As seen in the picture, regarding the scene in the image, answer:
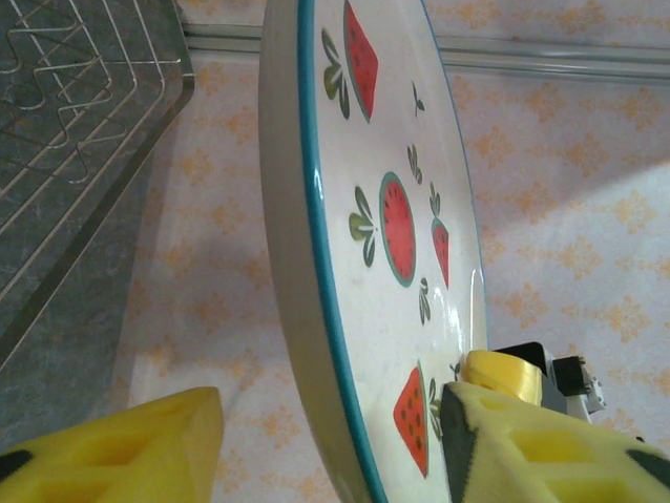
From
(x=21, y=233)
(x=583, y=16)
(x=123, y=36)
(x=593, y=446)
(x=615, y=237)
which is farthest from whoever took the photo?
(x=615, y=237)

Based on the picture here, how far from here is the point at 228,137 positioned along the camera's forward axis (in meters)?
0.62

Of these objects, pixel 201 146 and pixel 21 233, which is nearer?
pixel 21 233

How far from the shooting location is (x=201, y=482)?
0.08m

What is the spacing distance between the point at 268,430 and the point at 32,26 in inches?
20.61

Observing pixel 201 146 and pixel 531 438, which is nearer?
pixel 531 438

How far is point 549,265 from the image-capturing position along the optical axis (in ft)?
1.81

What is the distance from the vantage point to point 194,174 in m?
0.62

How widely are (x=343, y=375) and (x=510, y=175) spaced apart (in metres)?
0.56

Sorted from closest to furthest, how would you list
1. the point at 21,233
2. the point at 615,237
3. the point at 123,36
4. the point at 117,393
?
the point at 21,233 < the point at 123,36 < the point at 615,237 < the point at 117,393

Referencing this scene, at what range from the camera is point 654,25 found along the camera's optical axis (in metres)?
0.50

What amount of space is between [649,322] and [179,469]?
63.4 cm

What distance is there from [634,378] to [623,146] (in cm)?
30.5

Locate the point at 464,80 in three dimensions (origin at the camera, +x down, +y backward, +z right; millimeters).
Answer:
(-245, -590, 186)

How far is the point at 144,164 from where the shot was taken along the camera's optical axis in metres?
0.55

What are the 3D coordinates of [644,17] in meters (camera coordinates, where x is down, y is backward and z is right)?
(-0.276, -0.489, 0.364)

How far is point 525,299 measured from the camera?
0.55 meters

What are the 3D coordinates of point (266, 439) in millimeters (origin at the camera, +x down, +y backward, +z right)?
(261, -570, -96)

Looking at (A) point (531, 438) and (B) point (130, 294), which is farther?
(B) point (130, 294)

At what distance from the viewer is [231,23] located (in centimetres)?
60.5

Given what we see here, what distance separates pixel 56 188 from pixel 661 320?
28.43 inches

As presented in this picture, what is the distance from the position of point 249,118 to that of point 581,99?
1.551 ft

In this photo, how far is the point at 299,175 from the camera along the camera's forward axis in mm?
71
